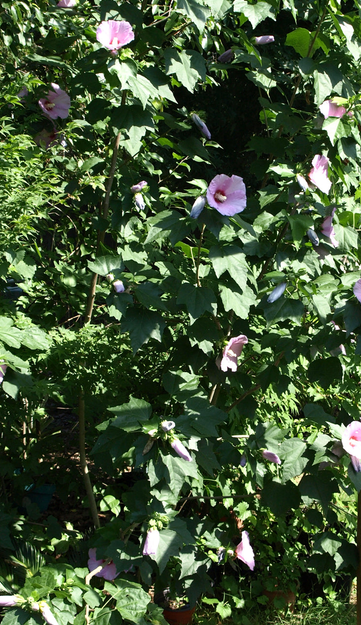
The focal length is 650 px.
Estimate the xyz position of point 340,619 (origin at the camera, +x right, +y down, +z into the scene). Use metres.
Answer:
(0.60, 1.14, 2.46)

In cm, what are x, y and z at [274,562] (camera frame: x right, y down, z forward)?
(36, 95, 252)

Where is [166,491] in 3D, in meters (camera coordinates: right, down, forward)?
(-0.04, 0.46, 1.68)

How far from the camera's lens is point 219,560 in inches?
82.4

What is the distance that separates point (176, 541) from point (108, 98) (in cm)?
131

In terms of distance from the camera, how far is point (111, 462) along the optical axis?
6.46ft

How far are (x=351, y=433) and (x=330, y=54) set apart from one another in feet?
3.43

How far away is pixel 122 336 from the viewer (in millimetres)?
2194

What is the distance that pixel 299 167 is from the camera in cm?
179

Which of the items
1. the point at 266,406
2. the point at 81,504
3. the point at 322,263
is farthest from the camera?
the point at 81,504

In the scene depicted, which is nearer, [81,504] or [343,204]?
[343,204]

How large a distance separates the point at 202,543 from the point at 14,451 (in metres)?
0.80

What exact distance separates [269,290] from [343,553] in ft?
2.83

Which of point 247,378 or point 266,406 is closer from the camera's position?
point 247,378

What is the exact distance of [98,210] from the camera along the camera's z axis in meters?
2.19

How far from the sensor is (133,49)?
1815mm

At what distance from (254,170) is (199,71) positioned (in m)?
0.40

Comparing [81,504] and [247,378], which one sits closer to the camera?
[247,378]

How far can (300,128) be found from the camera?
1869 mm

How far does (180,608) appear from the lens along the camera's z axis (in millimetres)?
2376

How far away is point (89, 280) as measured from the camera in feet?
7.39

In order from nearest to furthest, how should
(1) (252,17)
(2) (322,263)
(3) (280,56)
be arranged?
(1) (252,17)
(2) (322,263)
(3) (280,56)

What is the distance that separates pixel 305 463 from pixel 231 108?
2.95 meters
